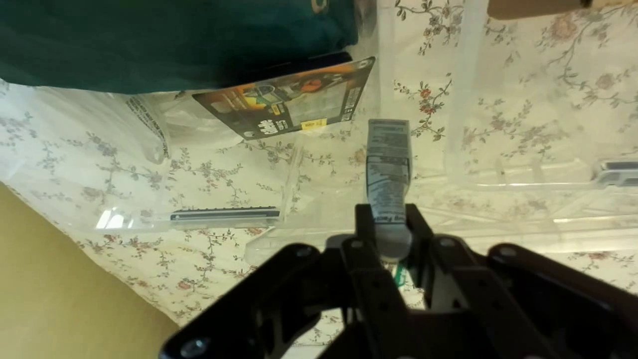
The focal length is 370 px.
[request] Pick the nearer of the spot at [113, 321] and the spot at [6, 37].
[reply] the spot at [6, 37]
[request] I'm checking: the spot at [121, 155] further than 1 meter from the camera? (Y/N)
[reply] N
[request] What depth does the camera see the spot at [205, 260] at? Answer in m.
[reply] 0.895 meters
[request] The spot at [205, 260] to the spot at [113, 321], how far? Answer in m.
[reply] 0.563 meters
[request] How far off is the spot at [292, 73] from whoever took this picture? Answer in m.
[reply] 0.258 meters
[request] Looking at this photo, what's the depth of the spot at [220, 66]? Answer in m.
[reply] 0.273 meters
